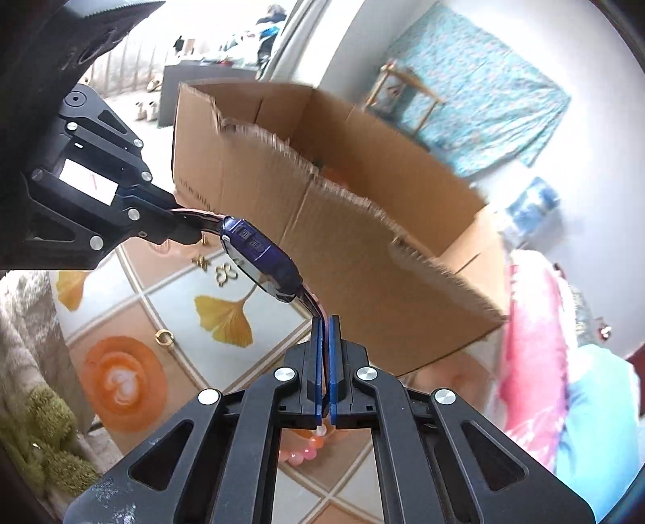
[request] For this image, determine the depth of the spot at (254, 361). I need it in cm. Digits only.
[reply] 17.1
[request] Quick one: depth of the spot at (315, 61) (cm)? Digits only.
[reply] 119.5
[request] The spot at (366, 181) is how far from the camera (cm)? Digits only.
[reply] 34.2
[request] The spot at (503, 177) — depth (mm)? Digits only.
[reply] 1356
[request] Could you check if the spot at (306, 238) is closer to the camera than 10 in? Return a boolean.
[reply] true
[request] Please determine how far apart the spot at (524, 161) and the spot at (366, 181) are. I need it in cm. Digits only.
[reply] 166.7
